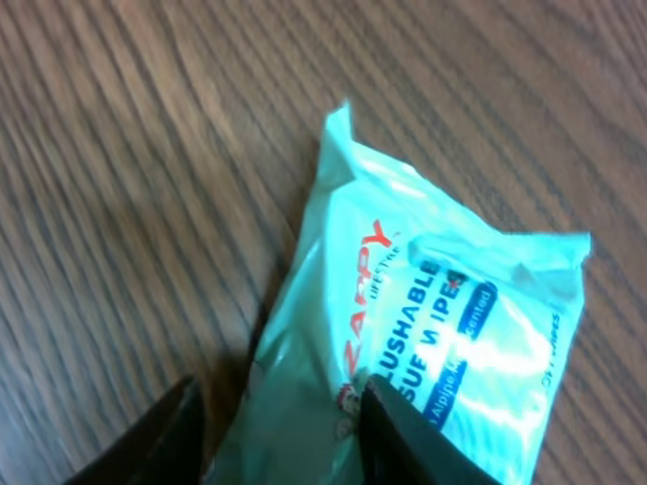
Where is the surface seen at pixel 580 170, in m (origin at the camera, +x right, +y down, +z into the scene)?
(0.077, -0.022, 0.140)

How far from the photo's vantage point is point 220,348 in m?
0.11

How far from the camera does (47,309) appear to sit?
0.317 feet

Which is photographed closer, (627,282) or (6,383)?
(6,383)

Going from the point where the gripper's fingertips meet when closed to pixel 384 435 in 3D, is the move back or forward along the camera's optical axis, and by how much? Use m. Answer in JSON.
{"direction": "back", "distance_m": 0.021}

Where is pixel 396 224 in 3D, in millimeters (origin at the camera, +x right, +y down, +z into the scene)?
(16, -4, 98)

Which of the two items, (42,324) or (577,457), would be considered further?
(577,457)

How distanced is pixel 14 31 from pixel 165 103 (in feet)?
0.13

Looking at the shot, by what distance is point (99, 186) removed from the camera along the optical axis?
101mm

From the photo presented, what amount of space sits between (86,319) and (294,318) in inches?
1.99

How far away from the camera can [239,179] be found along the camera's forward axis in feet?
0.36

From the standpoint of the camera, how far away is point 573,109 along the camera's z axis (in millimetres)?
141

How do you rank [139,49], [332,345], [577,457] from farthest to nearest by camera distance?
1. [577,457]
2. [139,49]
3. [332,345]

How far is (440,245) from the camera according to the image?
10.0cm

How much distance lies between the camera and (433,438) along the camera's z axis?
68 mm

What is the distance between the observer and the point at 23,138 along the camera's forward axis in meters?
0.10

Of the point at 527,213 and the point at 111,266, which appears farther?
the point at 527,213

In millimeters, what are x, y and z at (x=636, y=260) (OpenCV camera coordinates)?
(95, 6, 143)

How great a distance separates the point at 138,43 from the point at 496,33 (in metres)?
0.10

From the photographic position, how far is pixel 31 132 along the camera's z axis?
0.322 ft

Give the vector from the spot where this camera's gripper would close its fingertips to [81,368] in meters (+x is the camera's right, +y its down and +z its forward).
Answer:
(-0.047, -0.005, 0.003)

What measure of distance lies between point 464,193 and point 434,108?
26 millimetres

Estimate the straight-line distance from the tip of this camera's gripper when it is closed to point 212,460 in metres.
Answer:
0.02

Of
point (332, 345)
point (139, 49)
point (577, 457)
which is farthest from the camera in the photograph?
point (577, 457)

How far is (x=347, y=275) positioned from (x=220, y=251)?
36mm

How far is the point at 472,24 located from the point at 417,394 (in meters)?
0.11

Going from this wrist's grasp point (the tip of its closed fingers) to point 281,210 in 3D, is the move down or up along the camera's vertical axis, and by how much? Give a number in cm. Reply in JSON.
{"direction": "up", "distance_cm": 4.3}
